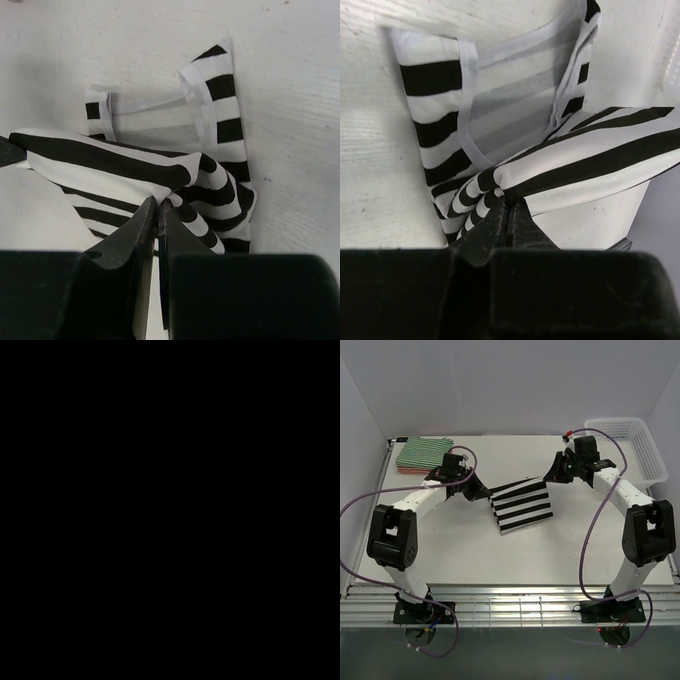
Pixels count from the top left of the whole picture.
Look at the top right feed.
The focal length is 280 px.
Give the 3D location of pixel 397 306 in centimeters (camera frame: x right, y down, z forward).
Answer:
(-1.2, 1.5, 3.1)

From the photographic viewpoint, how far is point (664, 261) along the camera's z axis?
2.449ft

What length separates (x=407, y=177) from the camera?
218 mm

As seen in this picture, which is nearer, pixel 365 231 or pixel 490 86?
pixel 365 231

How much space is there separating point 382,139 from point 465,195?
0.068 meters

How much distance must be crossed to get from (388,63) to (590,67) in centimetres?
23.0

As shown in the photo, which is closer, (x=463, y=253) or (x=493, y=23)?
(x=463, y=253)

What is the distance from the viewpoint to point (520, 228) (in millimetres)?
97

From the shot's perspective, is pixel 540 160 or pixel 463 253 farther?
pixel 540 160

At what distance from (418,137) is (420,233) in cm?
9.3

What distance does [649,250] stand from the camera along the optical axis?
77.3 cm

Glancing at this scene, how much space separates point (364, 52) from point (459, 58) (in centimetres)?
5.9

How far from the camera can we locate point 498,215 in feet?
0.366

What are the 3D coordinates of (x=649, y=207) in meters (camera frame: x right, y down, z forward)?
(0.388, 0.104, 0.753)

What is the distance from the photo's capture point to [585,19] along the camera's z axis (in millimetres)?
255

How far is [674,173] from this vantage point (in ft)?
2.277

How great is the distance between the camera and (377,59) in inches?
6.73
